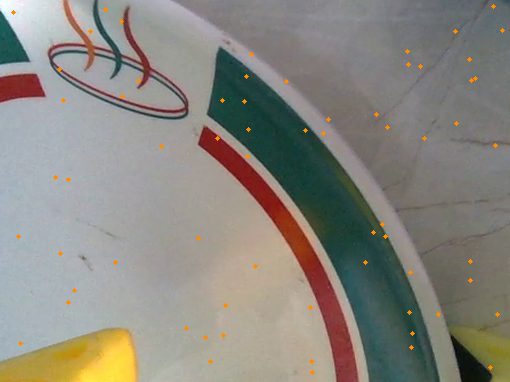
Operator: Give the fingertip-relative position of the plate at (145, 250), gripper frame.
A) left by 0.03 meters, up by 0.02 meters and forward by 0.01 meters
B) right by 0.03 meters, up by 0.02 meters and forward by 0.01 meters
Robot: A
